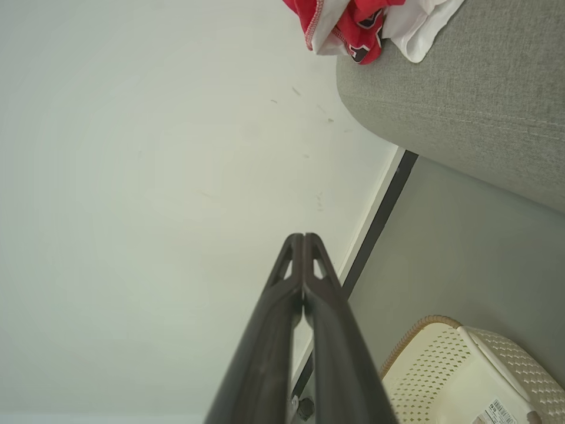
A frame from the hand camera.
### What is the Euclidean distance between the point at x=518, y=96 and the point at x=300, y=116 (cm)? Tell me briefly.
Somewhere around 48.2 centimetres.

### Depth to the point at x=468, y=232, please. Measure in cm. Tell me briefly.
Roughly 50.6 centimetres.

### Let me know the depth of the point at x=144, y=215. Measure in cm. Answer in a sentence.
It's roughly 66.2 centimetres from the lens.

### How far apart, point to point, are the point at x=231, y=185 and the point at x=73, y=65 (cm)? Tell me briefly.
Close to 33.7 centimetres.

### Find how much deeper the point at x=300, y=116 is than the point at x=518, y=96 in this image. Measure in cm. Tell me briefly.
Close to 45.4 centimetres.

